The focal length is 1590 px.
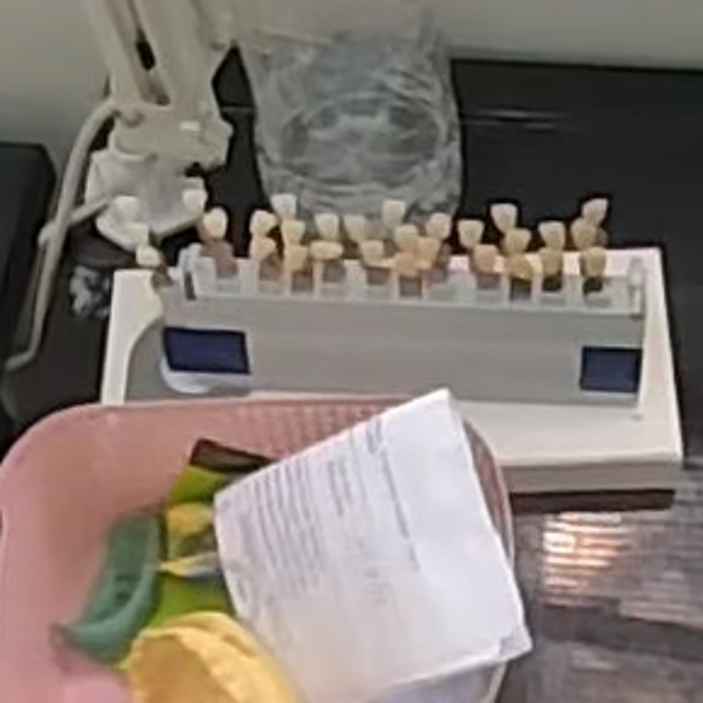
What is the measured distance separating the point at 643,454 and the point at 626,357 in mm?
39

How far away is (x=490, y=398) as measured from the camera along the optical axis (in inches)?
23.57

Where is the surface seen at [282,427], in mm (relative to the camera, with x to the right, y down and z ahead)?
(-24, 27, 571)

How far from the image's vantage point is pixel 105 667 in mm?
596

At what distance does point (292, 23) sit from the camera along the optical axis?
0.57 meters

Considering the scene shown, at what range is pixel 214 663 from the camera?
0.54 m

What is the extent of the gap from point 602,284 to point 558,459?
70 mm

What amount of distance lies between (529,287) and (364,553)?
11.4cm

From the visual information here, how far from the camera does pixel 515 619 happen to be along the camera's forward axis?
497 mm

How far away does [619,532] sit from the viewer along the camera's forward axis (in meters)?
0.60

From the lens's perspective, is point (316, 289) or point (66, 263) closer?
point (316, 289)

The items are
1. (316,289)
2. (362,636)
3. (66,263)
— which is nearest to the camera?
(362,636)

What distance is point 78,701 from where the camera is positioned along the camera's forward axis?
1.940ft

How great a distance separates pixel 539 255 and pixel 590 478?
93mm

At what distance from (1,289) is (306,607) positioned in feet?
0.95

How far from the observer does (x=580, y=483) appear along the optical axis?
594 mm

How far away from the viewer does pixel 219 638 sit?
54.8 centimetres

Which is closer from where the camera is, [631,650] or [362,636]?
[362,636]

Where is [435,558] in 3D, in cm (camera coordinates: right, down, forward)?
(2.6, 6.4, 50.8)

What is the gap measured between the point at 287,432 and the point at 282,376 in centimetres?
4.1

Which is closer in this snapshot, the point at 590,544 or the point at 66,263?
the point at 590,544

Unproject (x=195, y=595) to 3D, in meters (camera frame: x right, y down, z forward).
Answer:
(-0.057, 0.089, 0.603)

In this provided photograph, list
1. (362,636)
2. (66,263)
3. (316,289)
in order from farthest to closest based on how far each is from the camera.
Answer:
(66,263), (316,289), (362,636)
